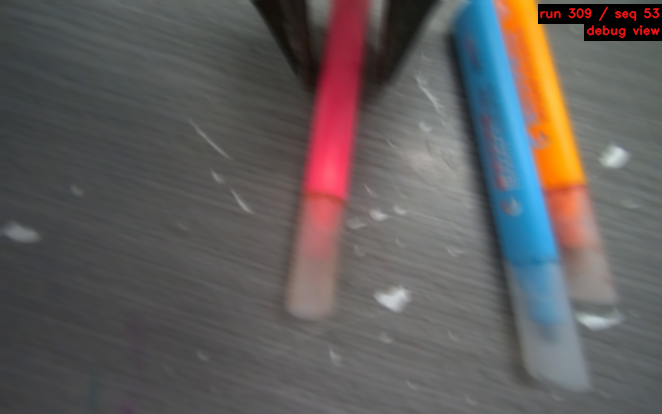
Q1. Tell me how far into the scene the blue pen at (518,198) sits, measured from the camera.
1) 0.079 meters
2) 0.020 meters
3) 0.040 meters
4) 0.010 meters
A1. 1

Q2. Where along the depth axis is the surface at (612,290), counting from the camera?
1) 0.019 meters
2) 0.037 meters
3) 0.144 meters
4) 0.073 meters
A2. 4

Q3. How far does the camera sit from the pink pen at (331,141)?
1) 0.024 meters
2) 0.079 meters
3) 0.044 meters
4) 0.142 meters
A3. 2

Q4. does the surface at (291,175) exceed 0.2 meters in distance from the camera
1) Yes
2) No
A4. 2

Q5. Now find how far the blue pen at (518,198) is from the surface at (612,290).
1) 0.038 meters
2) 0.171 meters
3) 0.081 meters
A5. 1

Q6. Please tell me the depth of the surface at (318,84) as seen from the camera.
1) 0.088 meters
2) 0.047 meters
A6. 1

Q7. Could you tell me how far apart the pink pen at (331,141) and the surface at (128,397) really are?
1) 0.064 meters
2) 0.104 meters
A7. 2

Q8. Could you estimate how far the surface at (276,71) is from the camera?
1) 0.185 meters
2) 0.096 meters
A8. 2

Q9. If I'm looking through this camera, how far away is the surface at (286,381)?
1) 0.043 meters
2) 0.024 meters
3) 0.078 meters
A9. 3

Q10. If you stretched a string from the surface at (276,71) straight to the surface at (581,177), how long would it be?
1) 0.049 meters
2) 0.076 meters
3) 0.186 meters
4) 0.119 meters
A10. 4

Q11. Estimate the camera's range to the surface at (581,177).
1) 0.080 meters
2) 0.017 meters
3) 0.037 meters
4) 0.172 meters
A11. 1

